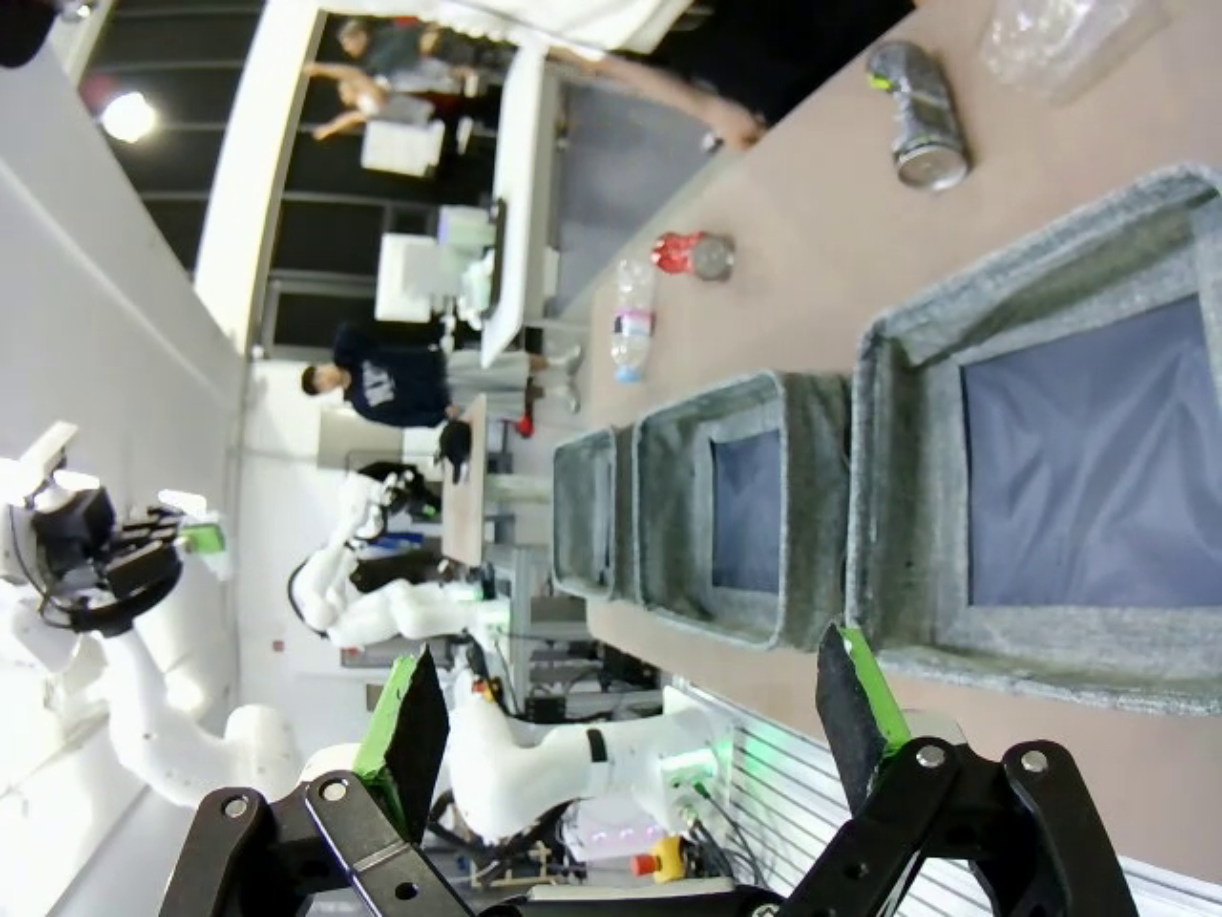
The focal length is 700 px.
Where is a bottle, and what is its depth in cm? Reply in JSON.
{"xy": [634, 304], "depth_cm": 94.5}
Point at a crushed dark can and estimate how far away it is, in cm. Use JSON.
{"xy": [930, 151], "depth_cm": 40.1}
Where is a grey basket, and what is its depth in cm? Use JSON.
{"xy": [799, 405], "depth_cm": 51.5}
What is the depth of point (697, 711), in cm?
105.3
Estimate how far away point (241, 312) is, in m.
4.979
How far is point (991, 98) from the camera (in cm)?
38.2
